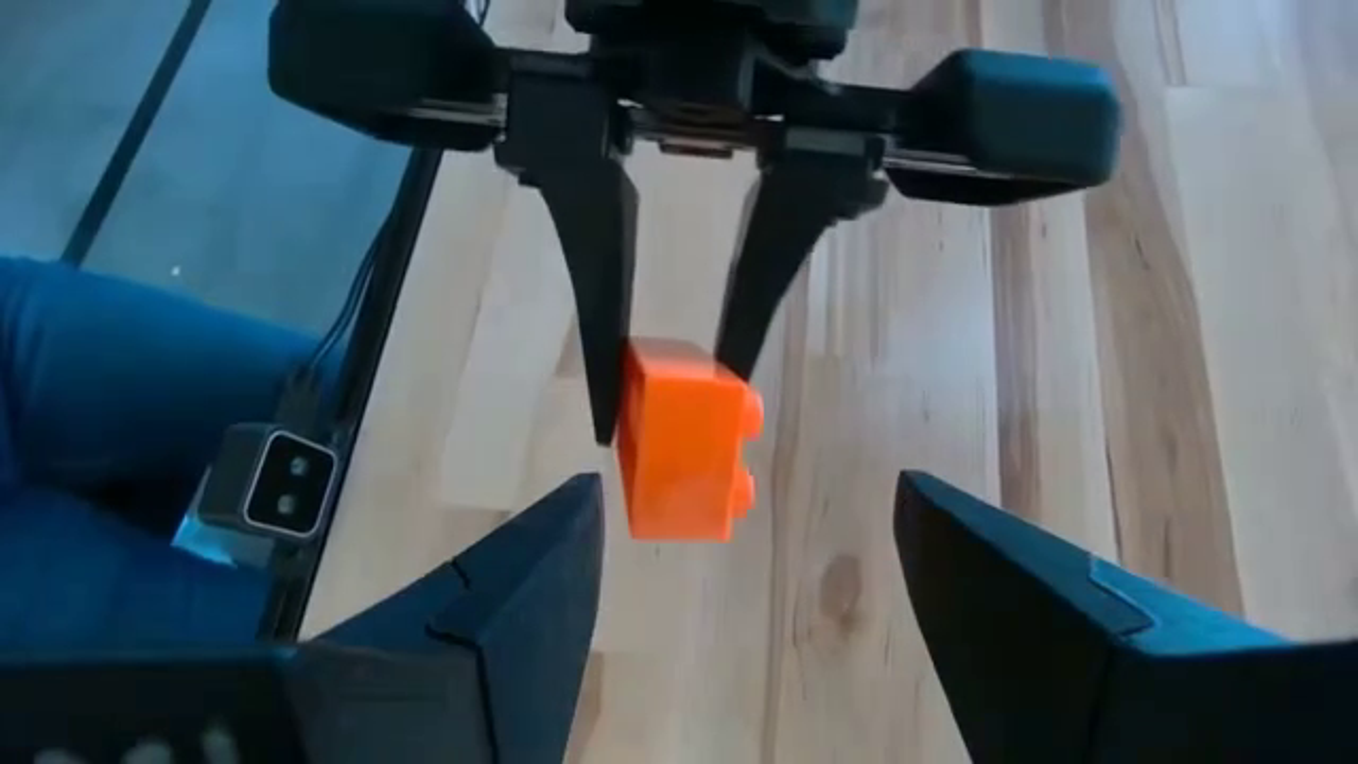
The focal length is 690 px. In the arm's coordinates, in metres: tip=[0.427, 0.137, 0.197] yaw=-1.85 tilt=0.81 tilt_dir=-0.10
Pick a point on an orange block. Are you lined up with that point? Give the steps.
Orange block: pixel (690, 417)
Where the gripper would land, going straight down: (804, 626)
Error right in the image ~ -0.015 m
Error up in the image ~ 0.025 m
Image right, in the arm's axes = (cos(yaw), sin(yaw)) = (cos(-1.85), sin(-1.85)) = (-0.276, -0.961)
Image up, in the arm's axes = (-sin(yaw), cos(yaw)) = (0.961, -0.276)
Move = error right * image right + error up * image up = -0.015 * (-0.276, -0.961) + 0.025 * (0.961, -0.276) = (0.028, 0.008) m
Goal = tip + move = (0.427, 0.137) + (0.028, 0.008) = (0.455, 0.145) m
Length of the move = sqrt(0.028**2 + 0.008**2) = 0.029 m
Lined up (within 0.02 m)? 0.029 >= 0.02, so no
